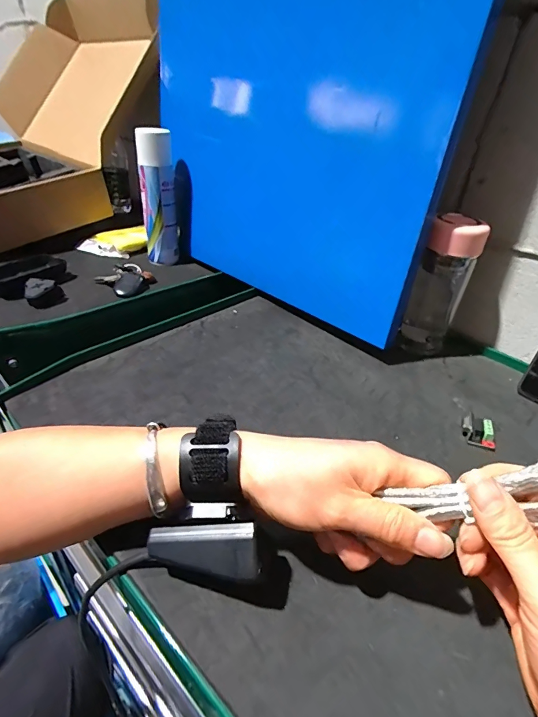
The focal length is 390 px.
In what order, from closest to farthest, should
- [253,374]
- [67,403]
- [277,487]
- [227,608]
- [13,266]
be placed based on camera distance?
[277,487], [227,608], [67,403], [253,374], [13,266]

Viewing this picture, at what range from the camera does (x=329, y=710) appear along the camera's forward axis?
200 mm

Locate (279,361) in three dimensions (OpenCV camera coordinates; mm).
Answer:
(12, 4, 460)

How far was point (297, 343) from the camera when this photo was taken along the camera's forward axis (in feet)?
1.620

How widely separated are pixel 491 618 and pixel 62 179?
0.821 metres

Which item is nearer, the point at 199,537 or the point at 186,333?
the point at 199,537

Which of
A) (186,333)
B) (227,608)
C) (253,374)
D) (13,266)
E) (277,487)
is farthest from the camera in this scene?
(13,266)

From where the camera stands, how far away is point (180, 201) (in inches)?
25.19

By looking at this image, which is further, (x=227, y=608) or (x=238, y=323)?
(x=238, y=323)

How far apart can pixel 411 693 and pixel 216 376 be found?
0.978 ft

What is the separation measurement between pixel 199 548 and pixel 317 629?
0.085 meters

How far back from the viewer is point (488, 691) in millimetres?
214

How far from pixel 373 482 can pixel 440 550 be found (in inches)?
1.84

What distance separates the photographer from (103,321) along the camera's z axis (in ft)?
1.773

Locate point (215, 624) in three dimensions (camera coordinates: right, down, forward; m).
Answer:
(-0.032, 0.155, 0.229)

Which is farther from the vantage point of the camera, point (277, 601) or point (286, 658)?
point (277, 601)

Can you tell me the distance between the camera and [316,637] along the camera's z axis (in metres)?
0.228

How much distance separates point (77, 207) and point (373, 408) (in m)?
0.628

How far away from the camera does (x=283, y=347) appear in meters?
0.484

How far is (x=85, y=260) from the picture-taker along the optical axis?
710 millimetres

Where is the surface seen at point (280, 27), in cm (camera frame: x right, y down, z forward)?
(2.3, -64.6, 76.8)

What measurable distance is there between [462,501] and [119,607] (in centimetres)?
24.2

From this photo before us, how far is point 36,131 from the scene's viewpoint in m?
1.009
